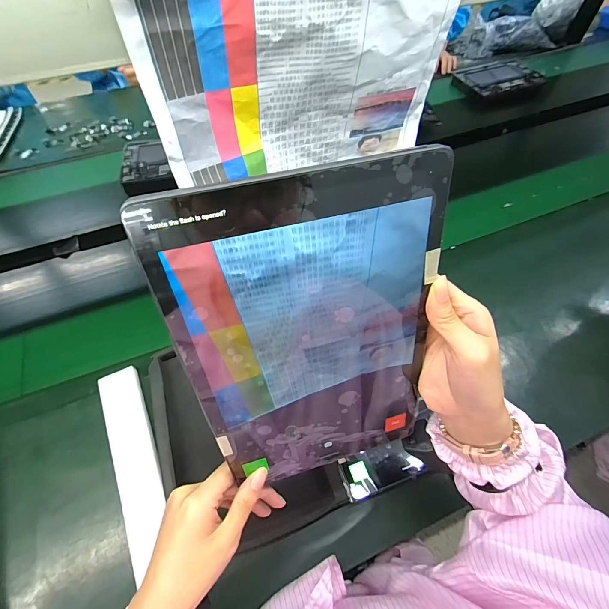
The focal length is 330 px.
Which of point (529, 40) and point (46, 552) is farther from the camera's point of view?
point (529, 40)

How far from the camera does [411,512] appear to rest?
0.455 meters

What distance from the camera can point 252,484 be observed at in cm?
26.7

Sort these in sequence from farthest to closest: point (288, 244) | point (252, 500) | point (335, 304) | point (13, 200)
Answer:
1. point (13, 200)
2. point (252, 500)
3. point (335, 304)
4. point (288, 244)

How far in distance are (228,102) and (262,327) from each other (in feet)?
0.743

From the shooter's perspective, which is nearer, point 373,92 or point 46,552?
point 373,92

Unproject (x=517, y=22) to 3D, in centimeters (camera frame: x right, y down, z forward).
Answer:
(82.9, -110.1, 128.5)

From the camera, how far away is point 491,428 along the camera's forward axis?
0.239 metres

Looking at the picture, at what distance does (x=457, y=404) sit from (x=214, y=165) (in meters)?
0.306

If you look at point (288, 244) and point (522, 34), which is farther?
point (522, 34)

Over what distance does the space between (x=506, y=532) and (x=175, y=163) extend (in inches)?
17.03

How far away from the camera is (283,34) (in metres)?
0.269

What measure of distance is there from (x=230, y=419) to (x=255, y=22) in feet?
0.989

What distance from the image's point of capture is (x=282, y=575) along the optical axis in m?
0.411

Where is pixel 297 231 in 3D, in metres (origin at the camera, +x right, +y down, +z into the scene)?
(-0.004, -0.038, 0.173)

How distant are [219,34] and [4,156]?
0.995 metres

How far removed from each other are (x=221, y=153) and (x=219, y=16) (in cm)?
10.7

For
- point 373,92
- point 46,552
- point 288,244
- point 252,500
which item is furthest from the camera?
point 46,552

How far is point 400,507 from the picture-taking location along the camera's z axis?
0.452m

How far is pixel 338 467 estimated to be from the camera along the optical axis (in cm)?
42.7

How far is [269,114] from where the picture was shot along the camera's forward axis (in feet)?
1.066

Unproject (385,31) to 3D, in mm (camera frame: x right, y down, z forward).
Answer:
(73, -245, 297)

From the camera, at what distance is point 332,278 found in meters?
0.194
